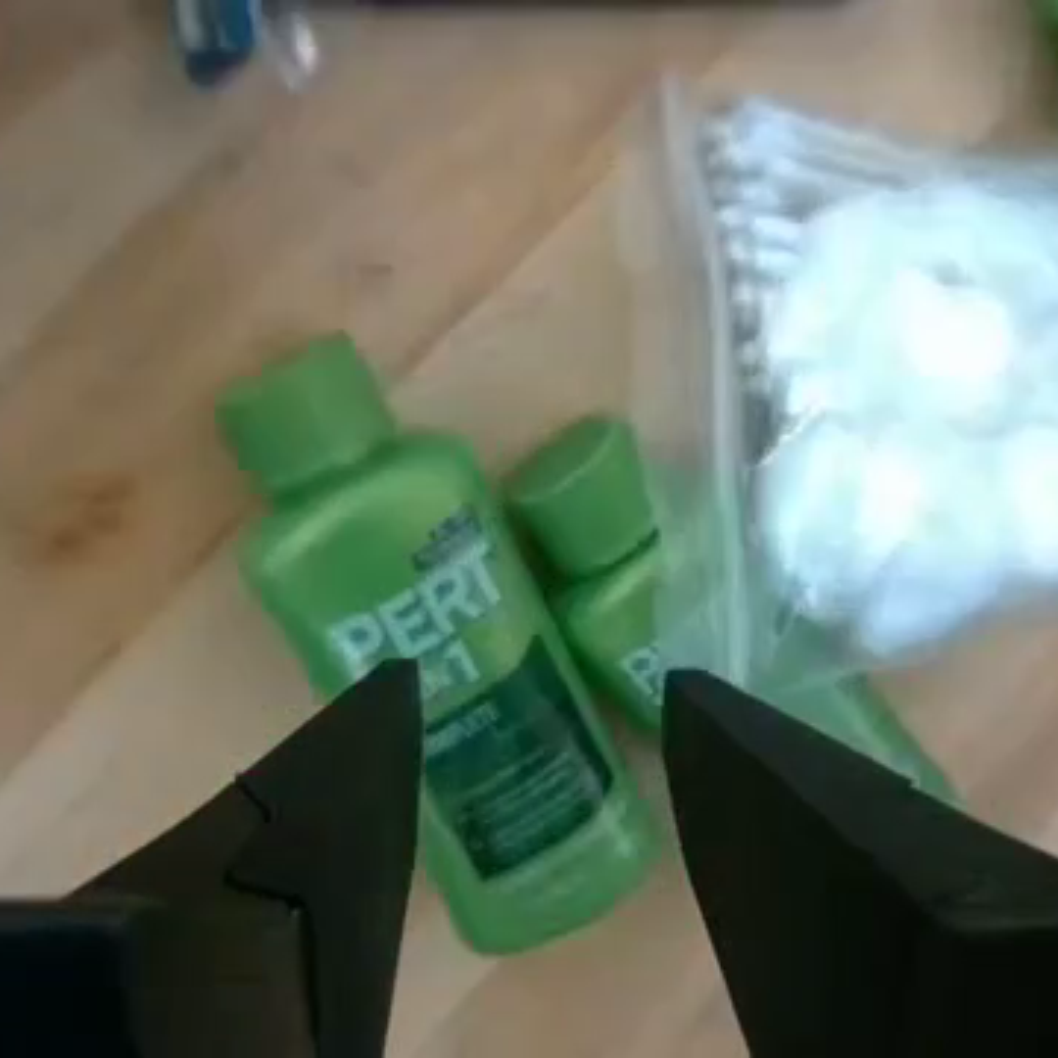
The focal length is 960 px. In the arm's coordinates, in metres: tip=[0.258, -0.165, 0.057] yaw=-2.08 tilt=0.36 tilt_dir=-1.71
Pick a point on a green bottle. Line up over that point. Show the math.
Green bottle: pixel (380, 559)
Where the gripper would land: (473, 641)
Gap right in the picture ≈ -0.013 m
Gap up in the picture ≈ 0.012 m
Picture right, in the arm's axes = (cos(yaw), sin(yaw)) = (cos(-2.08), sin(-2.08)) = (-0.487, -0.873)
Picture up, in the arm's axes = (-sin(yaw), cos(yaw)) = (0.873, -0.487)
Move = gap right · picture right + gap up · picture up = -0.013 · (-0.487, -0.873) + 0.012 · (0.873, -0.487) = (0.017, 0.006) m
Target = tip + move = (0.258, -0.165) + (0.017, 0.006) = (0.275, -0.159) m
Length of the move = √(0.017² + 0.006²) = 0.018 m
Lined up before moving (within 0.02 m)? 0.018 < 0.02, so yes
